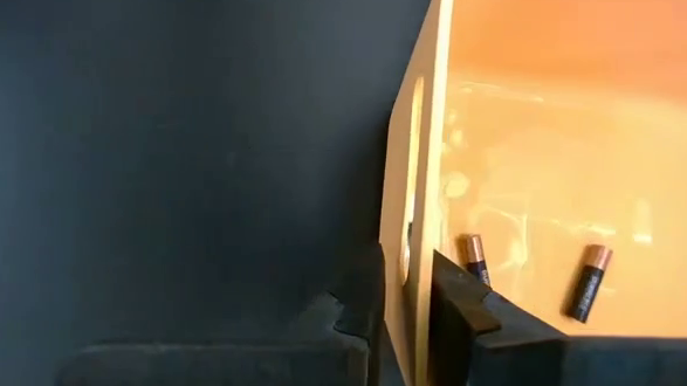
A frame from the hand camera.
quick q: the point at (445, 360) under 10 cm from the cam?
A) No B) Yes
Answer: B
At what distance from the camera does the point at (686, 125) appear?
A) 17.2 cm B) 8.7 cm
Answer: A
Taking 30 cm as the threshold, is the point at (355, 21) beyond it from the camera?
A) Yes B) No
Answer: B
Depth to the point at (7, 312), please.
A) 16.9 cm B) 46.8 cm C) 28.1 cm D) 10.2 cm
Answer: A
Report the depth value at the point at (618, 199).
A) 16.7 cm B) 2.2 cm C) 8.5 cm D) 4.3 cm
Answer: A
